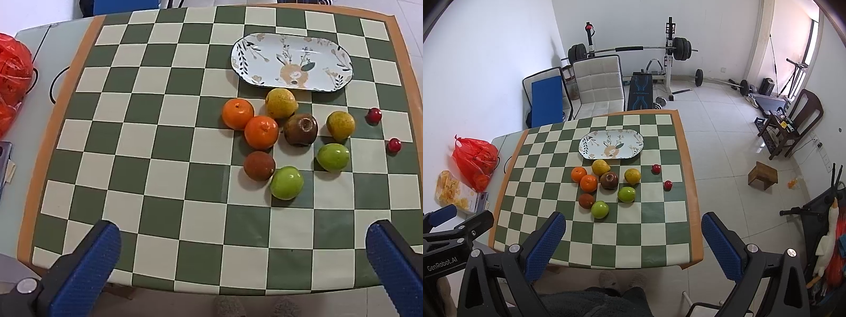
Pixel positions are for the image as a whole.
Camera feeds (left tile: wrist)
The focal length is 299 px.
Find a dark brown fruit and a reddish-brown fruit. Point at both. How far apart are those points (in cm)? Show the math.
Dark brown fruit: pixel (300, 129), depth: about 54.7 cm
Reddish-brown fruit: pixel (258, 165), depth: about 52.6 cm
Difference in the image plane: about 10.1 cm
Depth difference = 54.7 - 52.6 = 2.1 cm
Distance = sqrt(difference in the image plane^2 + depth difference^2) = sqrt(10.1^2 + 2.1^2) = 10.3 cm
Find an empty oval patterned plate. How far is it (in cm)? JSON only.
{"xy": [291, 65], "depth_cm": 66.6}
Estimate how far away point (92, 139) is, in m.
0.59
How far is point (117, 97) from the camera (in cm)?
64.1
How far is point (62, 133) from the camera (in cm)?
60.1
